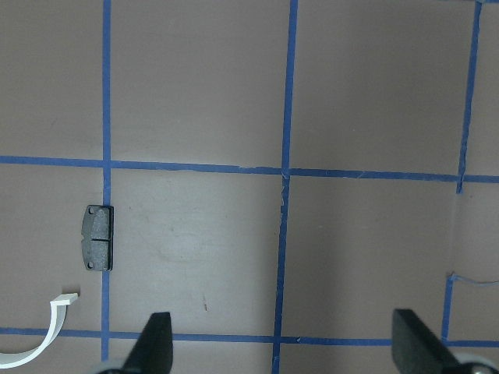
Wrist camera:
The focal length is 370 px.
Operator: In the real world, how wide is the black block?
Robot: Approximately 4.1 cm
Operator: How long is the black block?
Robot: Approximately 9.0 cm
